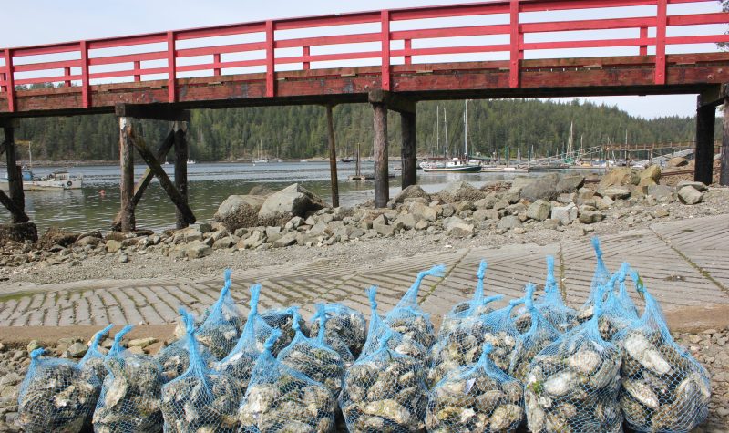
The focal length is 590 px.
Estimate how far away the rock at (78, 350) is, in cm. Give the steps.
Edges: (66, 350), (87, 350)
True size ≈ 18.9 cm
Size in pixels = 87 − 66 = 21 px
Distance = focal length × true size ÷ size in pixels = 590 × 18.9 ÷ 21 = 531.0 cm
